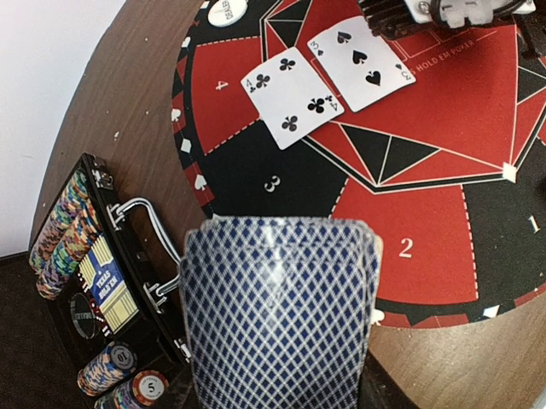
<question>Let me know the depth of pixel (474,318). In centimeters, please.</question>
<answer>17.4 centimeters.</answer>
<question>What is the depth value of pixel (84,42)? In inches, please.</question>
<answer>13.1 inches.</answer>
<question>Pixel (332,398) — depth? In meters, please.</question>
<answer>0.067 meters.</answer>
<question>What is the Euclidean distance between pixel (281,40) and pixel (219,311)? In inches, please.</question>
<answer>10.1 inches.</answer>
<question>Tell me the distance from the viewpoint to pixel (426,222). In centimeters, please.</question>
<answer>19.3 centimeters.</answer>
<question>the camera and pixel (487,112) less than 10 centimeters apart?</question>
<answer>No.</answer>
